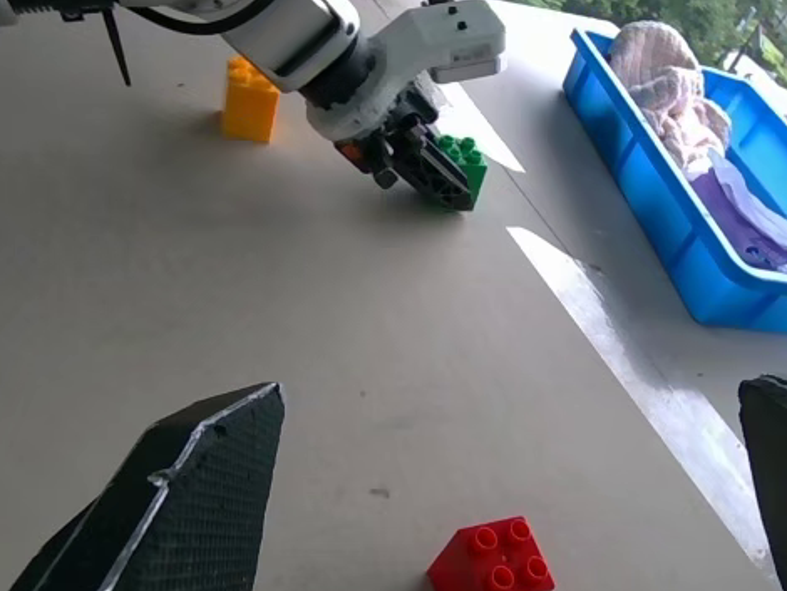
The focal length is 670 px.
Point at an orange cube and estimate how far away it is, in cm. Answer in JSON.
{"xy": [250, 99], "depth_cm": 38.5}
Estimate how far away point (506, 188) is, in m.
0.485
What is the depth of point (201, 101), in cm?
41.6
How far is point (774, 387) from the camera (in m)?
0.093
